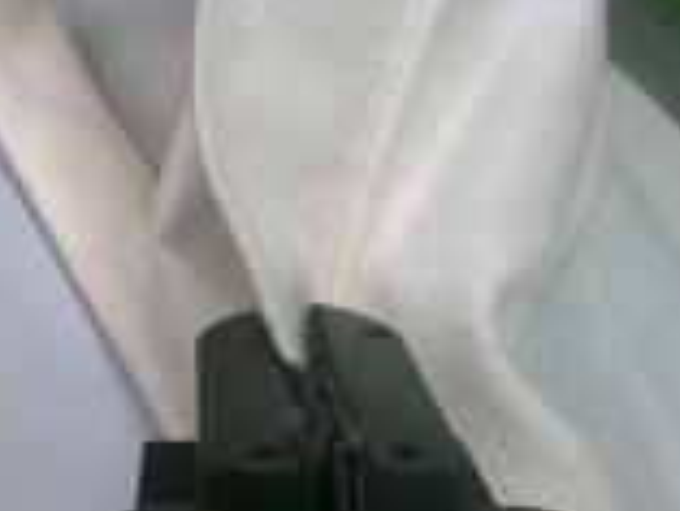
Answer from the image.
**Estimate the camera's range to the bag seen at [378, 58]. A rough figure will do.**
12 centimetres

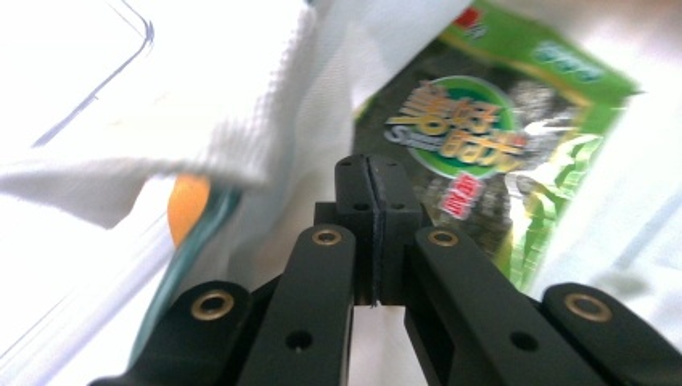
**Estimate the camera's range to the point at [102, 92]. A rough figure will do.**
19 centimetres

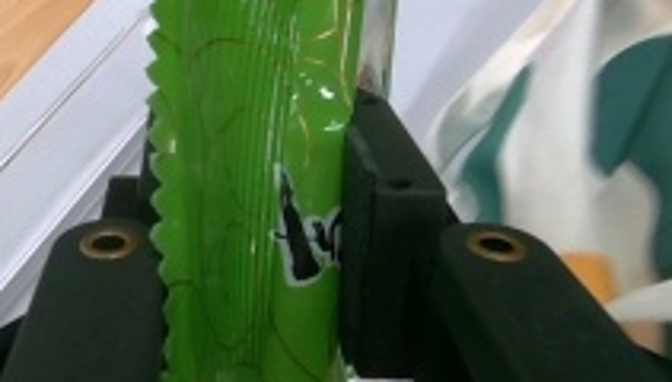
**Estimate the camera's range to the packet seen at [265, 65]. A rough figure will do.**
9 centimetres

